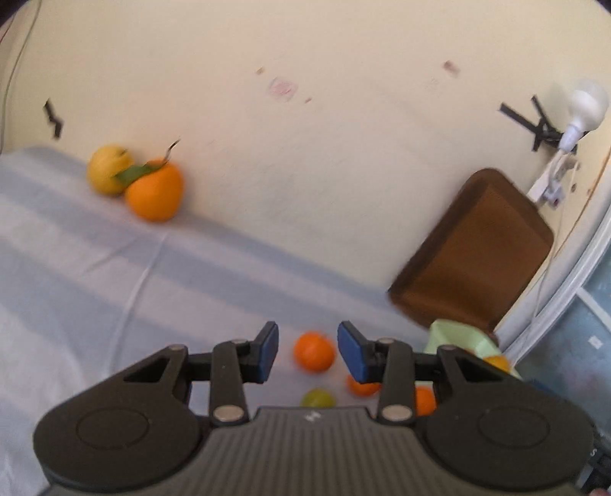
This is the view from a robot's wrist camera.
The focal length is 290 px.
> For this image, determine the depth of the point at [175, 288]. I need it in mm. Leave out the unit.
251
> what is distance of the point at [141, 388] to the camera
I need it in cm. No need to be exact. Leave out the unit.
6
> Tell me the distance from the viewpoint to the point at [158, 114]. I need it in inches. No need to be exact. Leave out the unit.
13
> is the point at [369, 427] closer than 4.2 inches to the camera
yep
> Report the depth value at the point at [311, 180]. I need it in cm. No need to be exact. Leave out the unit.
41
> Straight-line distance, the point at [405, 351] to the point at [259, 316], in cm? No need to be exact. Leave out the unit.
21
